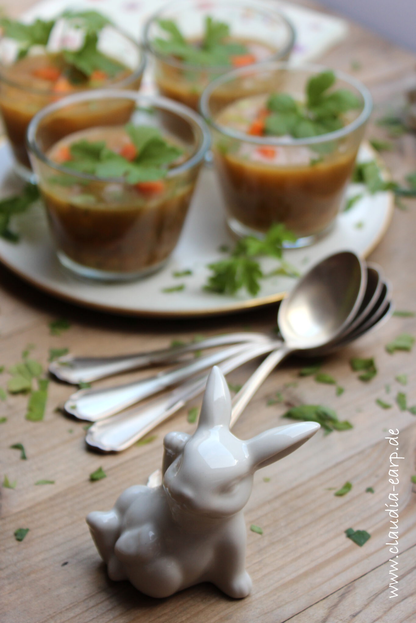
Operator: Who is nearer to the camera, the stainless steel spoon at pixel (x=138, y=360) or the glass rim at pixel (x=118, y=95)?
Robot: the stainless steel spoon
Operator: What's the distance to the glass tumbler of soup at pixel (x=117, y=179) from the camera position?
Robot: 16.5 inches
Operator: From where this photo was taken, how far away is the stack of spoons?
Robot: 16.6 inches
